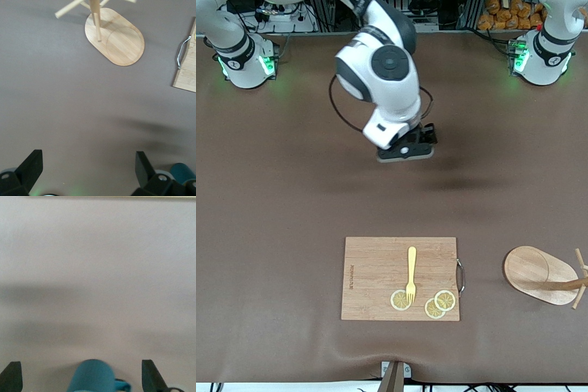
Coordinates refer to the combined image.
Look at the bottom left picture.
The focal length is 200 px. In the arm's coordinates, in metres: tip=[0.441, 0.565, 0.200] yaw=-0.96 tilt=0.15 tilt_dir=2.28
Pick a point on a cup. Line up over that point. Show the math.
Cup: at (91, 388)
Spot straight below the gripper: (105, 309)
Error right in the picture ≈ -0.011 m
Error up in the picture ≈ -0.090 m
Picture right, in the arm's axes = (cos(yaw), sin(yaw)) = (cos(-0.96), sin(-0.96)) = (0.574, -0.819)
Picture up, in the arm's axes = (-sin(yaw), cos(yaw)) = (0.819, 0.574)
Move = error right × picture right + error up × picture up = -0.011 × (0.574, -0.819) + (-0.090) × (0.819, 0.574) = (-0.080, -0.043) m
Goal = tip + move = (0.441, 0.565) + (-0.080, -0.043) = (0.361, 0.522) m
Distance to move = √((-0.080)² + (-0.043)²) = 0.091 m
Lined up to begin with (within 0.02 m)? 0.091 ≥ 0.02, so no
